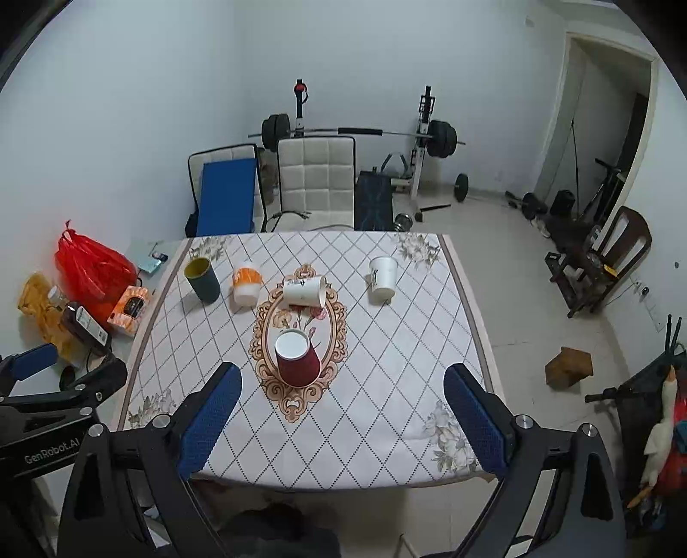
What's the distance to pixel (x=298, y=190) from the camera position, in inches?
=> 53.8 in
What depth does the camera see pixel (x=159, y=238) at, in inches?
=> 40.4 in
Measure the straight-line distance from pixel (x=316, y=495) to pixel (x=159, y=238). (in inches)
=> 53.4 in
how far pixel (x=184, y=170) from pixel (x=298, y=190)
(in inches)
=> 26.2 in
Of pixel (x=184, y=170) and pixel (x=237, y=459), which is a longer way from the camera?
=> pixel (x=184, y=170)
